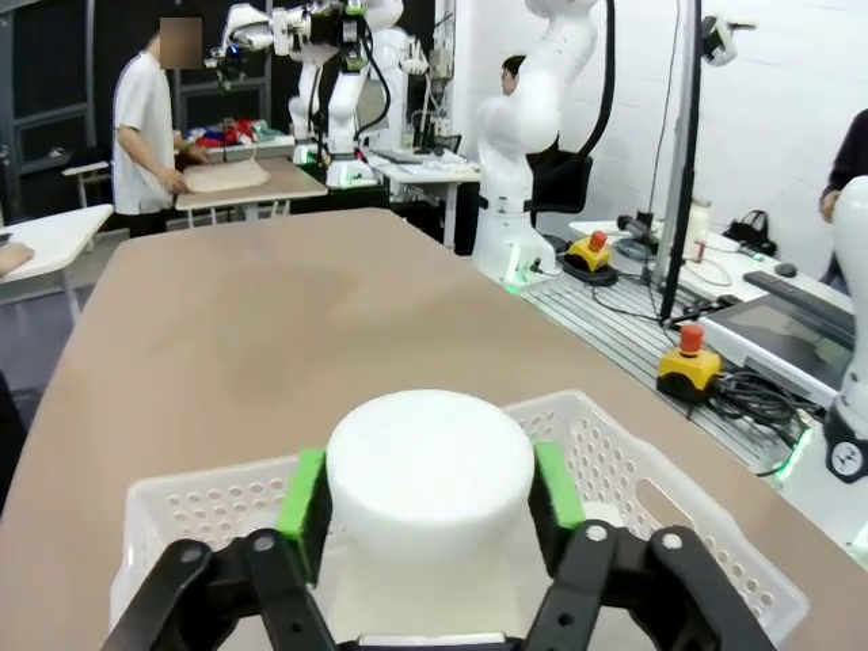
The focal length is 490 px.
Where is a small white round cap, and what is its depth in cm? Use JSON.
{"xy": [429, 467], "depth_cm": 11.3}
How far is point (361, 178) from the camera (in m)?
2.00
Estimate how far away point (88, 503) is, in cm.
28.4
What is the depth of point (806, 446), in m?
0.46
